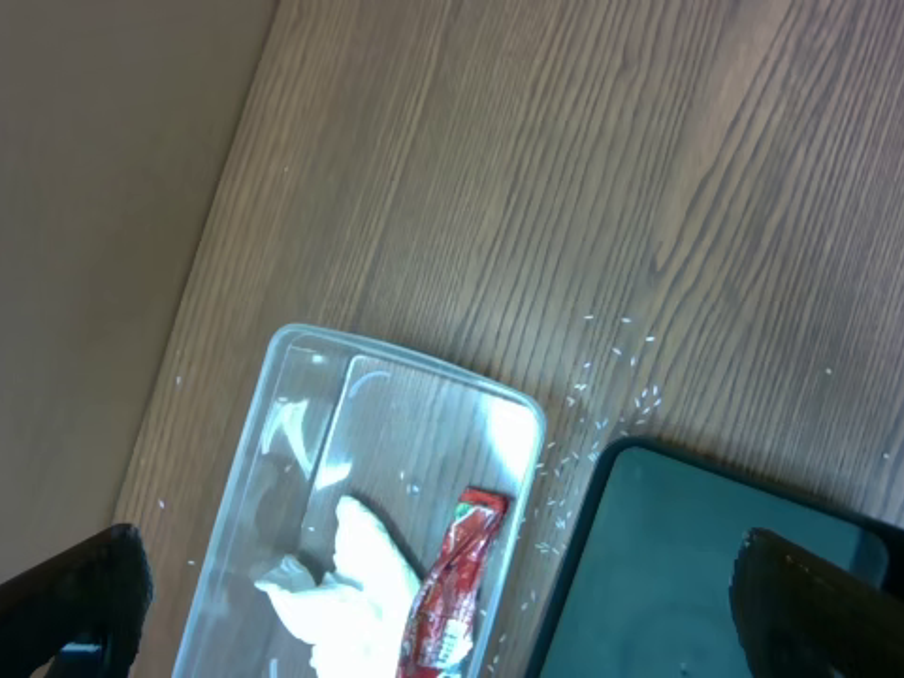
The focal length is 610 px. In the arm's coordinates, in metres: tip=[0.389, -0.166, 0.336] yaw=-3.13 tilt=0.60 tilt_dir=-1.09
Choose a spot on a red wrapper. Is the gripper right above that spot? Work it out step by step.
Red wrapper: pixel (435, 641)
Going straight down, the gripper lands at: (586, 432)
Error right in the image ≈ -0.097 m
Error up in the image ≈ -0.139 m
Image right, in the arm's axes = (cos(yaw), sin(yaw)) = (cos(-3.13), sin(-3.13)) = (-1.000, -0.012)
Image up, in the arm's axes = (-sin(yaw), cos(yaw)) = (0.012, -1.000)
Move = error right · image right + error up · image up = -0.097 · (-1.000, -0.012) + (-0.139) · (0.012, -1.000) = (0.095, 0.140) m
Target = tip + move = (0.389, -0.166) + (0.095, 0.140) = (0.484, -0.026) m
Distance to move = √(0.095² + 0.140²) = 0.169 m
Lined up (within 0.02 m)? 0.169 ≥ 0.02, so no
